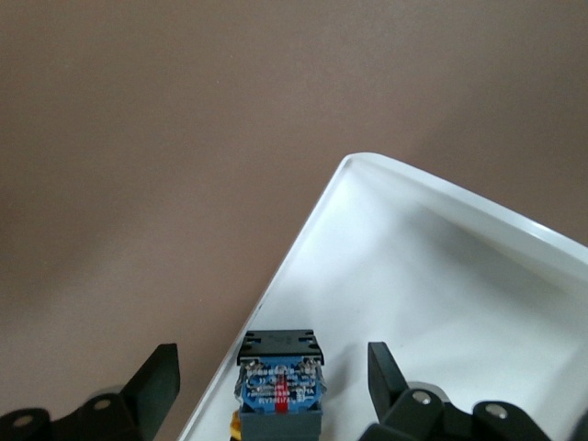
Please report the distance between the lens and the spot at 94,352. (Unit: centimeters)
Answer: About 38.6 centimeters.
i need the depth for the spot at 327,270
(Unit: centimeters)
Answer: Its depth is about 18.8 centimeters.
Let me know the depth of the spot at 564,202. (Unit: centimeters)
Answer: 38.9 centimeters or so.
